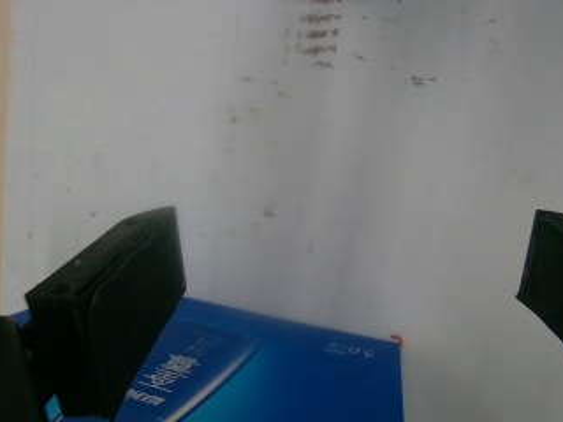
[request] what depth is the spot at [407, 134] at
1) 22 inches
2) 10 inches
[reply] 2
[request] how far is the spot at [222, 357] from the box at [292, 377] in real life
1) 3 inches
2) 2 inches
[reply] 2
[request] How much distance separates the camera from the box at [292, 377]?
1) 9 inches
2) 3 inches
3) 14 inches
4) 5 inches
[reply] 1
